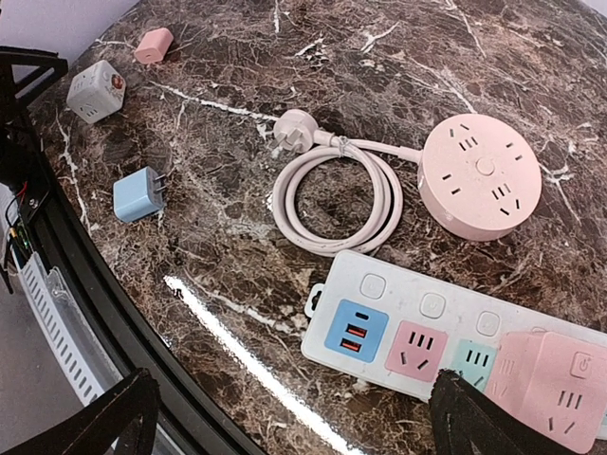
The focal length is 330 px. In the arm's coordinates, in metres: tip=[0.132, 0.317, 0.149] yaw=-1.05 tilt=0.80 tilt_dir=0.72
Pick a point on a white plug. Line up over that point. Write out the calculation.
White plug: pixel (96, 97)
Going straight down, the gripper lands at: (329, 364)
Offset right in the picture ≈ -0.268 m
Offset up in the picture ≈ 0.276 m
Picture right, in the arm's axes = (cos(yaw), sin(yaw)) = (cos(-1.05), sin(-1.05)) = (0.498, -0.867)
Picture up, in the arm's axes = (-sin(yaw), cos(yaw)) = (0.867, 0.498)
Move = offset right × picture right + offset up × picture up = -0.268 × (0.498, -0.867) + 0.276 × (0.867, 0.498) = (0.106, 0.370) m
Target = tip + move = (0.132, 0.317) + (0.106, 0.370) = (0.238, 0.687) m
Distance to move = √(0.106² + 0.370²) = 0.385 m
Lined up already (within 0.02 m)? 0.385 ≥ 0.02, so no
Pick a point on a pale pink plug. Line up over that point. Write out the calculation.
Pale pink plug: pixel (153, 47)
Going straight down, the gripper lands at: (329, 364)
Offset right in the picture ≈ -0.212 m
Offset up in the picture ≈ 0.356 m
Picture right, in the arm's axes = (cos(yaw), sin(yaw)) = (cos(-1.05), sin(-1.05)) = (0.498, -0.867)
Picture up, in the arm's axes = (-sin(yaw), cos(yaw)) = (0.867, 0.498)
Move = offset right × picture right + offset up × picture up = -0.212 × (0.498, -0.867) + 0.356 × (0.867, 0.498) = (0.203, 0.361) m
Target = tip + move = (0.132, 0.317) + (0.203, 0.361) = (0.335, 0.678) m
Distance to move = √(0.203² + 0.361²) = 0.414 m
Lined up already (within 0.02 m)? 0.414 ≥ 0.02, so no
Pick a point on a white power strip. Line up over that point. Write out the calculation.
White power strip: pixel (451, 326)
Going straight down, the gripper lands at: (329, 364)
Offset right in the picture ≈ 0.080 m
Offset up in the picture ≈ 0.020 m
Picture right, in the arm's axes = (cos(yaw), sin(yaw)) = (cos(-1.05), sin(-1.05)) = (0.498, -0.867)
Picture up, in the arm's axes = (-sin(yaw), cos(yaw)) = (0.867, 0.498)
Move = offset right × picture right + offset up × picture up = 0.080 × (0.498, -0.867) + 0.020 × (0.867, 0.498) = (0.057, -0.059) m
Target = tip + move = (0.132, 0.317) + (0.057, -0.059) = (0.189, 0.258) m
Distance to move = √(0.057² + (-0.059)²) = 0.082 m
Lined up already (within 0.02 m)? 0.082 ≥ 0.02, so no
